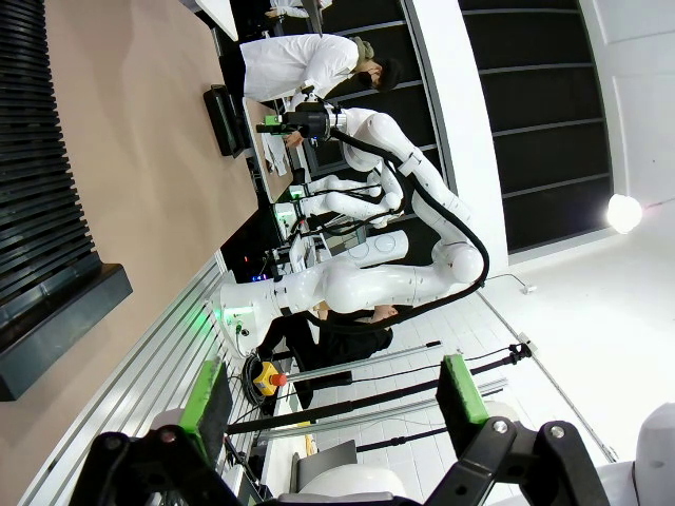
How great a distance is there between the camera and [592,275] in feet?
14.262

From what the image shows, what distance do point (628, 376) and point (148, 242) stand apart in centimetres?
385.6

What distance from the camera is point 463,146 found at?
462.5 cm

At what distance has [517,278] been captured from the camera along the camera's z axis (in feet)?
15.710

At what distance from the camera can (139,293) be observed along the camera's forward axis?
0.407 meters

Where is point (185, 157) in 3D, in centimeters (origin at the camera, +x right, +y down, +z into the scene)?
(-27.2, -18.2, 63.1)

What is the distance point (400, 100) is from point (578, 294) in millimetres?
3412

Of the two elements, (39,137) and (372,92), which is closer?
(39,137)

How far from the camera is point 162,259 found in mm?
482

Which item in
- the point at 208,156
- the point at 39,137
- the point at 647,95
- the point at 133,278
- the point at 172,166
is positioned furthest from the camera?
the point at 647,95

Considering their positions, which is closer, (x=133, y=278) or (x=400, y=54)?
(x=133, y=278)

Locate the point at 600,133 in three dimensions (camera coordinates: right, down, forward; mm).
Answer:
(4117, -1961, 4730)

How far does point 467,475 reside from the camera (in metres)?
0.077

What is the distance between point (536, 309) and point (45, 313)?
15.491ft

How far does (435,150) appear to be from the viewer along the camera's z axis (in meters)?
4.974

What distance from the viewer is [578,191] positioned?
5.063m

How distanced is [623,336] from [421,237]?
3069mm

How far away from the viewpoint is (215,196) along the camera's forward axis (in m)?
0.768

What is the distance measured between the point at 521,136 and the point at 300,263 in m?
4.155

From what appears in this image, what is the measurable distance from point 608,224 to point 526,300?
8.495ft

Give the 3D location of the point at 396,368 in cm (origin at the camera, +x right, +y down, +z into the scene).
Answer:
(61.3, 113.6, 381.8)

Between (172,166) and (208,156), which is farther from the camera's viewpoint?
(208,156)

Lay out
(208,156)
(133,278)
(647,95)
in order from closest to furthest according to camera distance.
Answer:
1. (133,278)
2. (208,156)
3. (647,95)
